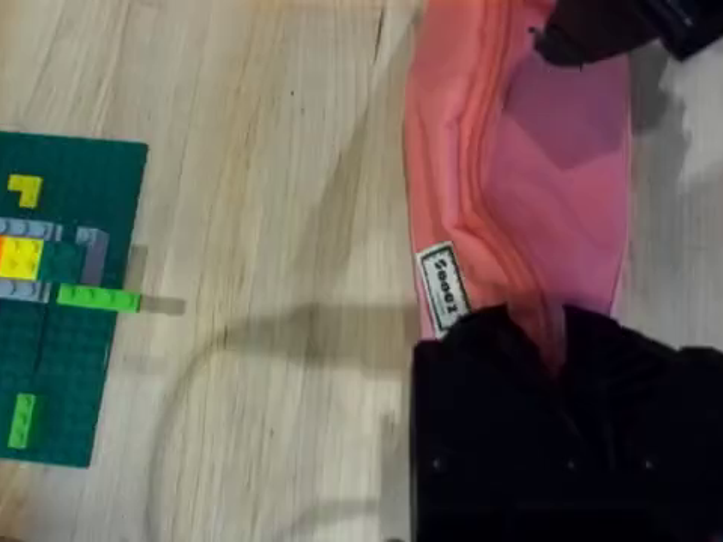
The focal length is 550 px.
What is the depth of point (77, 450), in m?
0.258
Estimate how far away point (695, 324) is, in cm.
25.6
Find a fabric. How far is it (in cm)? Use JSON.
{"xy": [517, 122], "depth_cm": 20.3}
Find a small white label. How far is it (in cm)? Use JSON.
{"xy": [446, 295], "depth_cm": 19.5}
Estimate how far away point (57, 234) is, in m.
0.220
